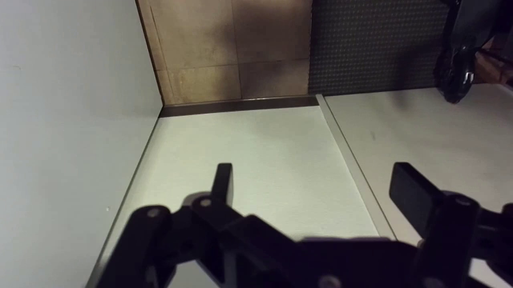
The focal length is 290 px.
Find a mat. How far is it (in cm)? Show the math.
Location: (373, 52)
Endpoints: (310, 48), (441, 48)
Apparent size = 441 - 310 = 131 px
Physical size ≈ 64.9 cm
Distance = focal length × physical size / apparent size = 290 × 64.9 / 131 = 143.7 cm
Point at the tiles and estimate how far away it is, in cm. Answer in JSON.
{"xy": [192, 35], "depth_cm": 131.9}
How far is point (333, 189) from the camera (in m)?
1.016
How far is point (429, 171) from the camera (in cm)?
107.2
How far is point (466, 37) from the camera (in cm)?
130.5
